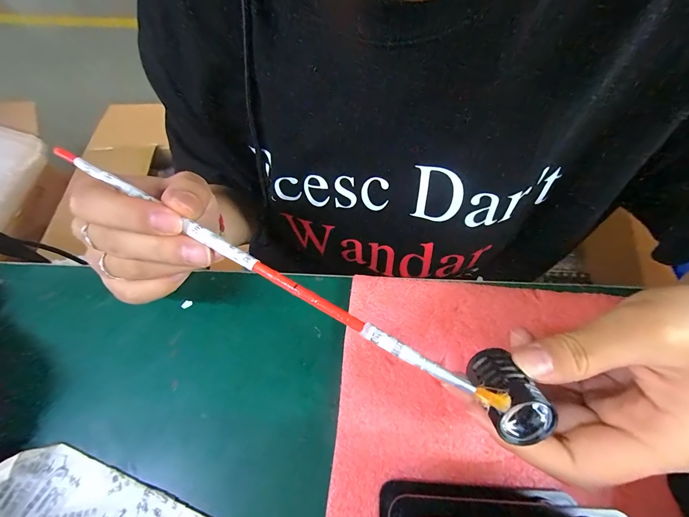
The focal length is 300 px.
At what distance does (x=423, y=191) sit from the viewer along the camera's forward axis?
0.229m

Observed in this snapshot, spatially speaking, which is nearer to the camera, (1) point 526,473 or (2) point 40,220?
(1) point 526,473

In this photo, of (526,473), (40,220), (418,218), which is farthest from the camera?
(40,220)

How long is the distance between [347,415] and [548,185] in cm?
20.5

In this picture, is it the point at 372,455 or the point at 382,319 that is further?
the point at 382,319

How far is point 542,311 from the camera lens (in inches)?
8.01

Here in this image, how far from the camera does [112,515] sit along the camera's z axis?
0.516ft

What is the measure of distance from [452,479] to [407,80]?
238 mm

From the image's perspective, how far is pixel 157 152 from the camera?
33.03 inches

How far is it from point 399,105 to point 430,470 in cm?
22.3

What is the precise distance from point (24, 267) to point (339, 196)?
23.8 cm

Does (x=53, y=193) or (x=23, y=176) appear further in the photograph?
(x=53, y=193)

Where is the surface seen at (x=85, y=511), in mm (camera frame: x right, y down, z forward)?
(-134, 131, 158)

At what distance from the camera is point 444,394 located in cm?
17.8

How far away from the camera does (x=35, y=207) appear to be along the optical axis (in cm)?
84.6

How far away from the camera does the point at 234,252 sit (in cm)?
14.1

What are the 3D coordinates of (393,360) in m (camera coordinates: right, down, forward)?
(0.030, 0.063, 0.188)

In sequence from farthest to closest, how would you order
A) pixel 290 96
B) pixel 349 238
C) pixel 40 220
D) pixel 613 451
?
1. pixel 40 220
2. pixel 349 238
3. pixel 290 96
4. pixel 613 451

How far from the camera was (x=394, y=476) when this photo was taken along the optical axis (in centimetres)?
16.1

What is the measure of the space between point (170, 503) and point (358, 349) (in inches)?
5.00

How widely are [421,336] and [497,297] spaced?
61 mm

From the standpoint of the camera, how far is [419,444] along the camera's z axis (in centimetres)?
16.7

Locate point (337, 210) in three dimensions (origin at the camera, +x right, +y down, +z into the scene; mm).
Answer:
(-6, -40, 255)
